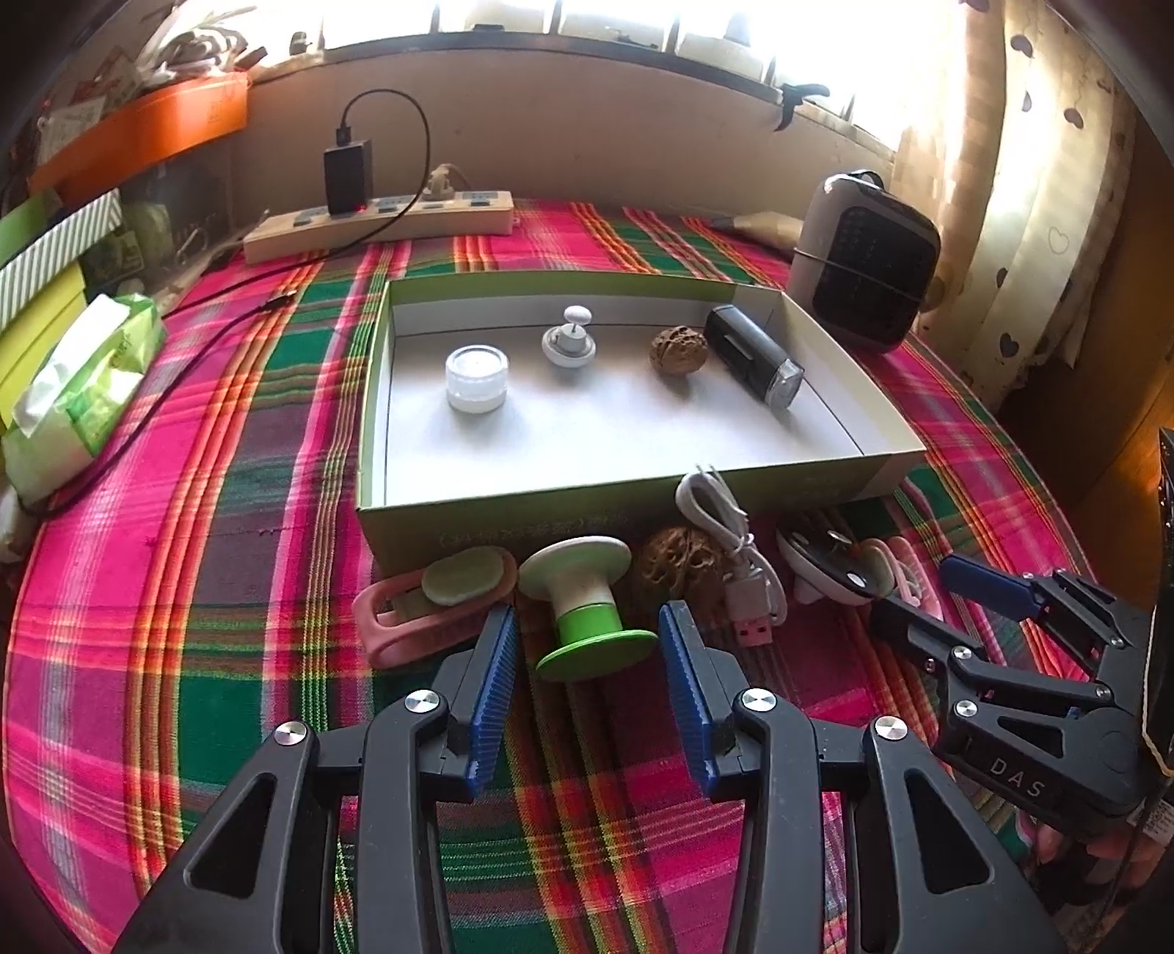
On which side should I place a label so it stays clear of the pink clip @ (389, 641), right or left?
right
If the walnut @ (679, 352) were moved slightly rightward in the frame, would it get farther from the white cap @ (475, 369) in the image?
yes
Of the statements the pink clip is nearer or the walnut is nearer, regarding closeness to the lens, which one is an error?
the walnut is nearer
If you packed items into a bag while scanning the picture left to right, would the walnut go in after the pink clip?
yes
